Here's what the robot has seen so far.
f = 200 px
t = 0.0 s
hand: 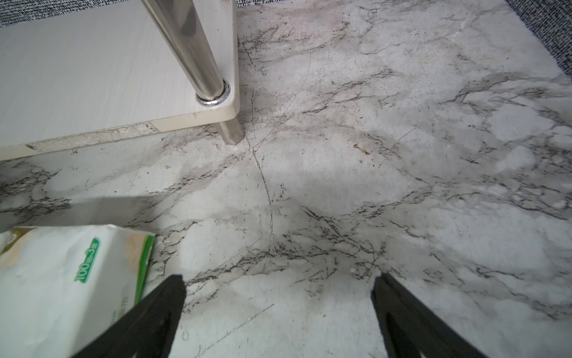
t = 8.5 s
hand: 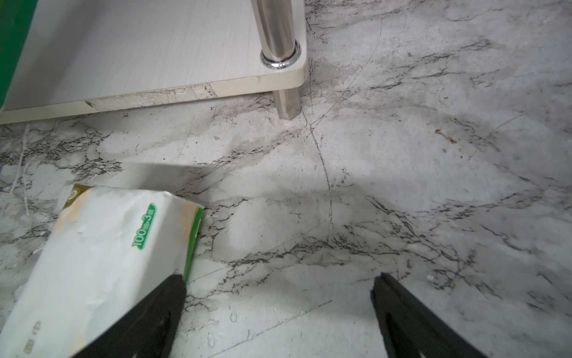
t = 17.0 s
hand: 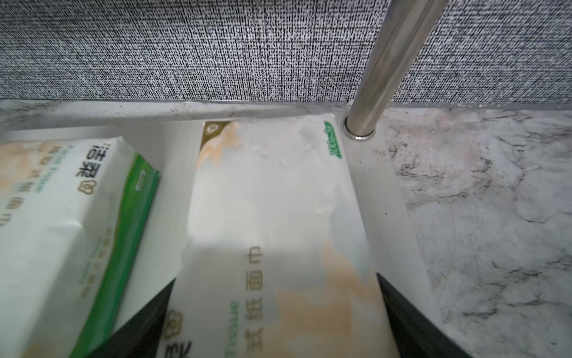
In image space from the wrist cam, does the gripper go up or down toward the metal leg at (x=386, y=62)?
up

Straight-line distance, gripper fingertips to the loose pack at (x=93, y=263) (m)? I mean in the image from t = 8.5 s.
0.123

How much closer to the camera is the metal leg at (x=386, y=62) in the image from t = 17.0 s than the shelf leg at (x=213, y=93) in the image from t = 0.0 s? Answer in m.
0.045

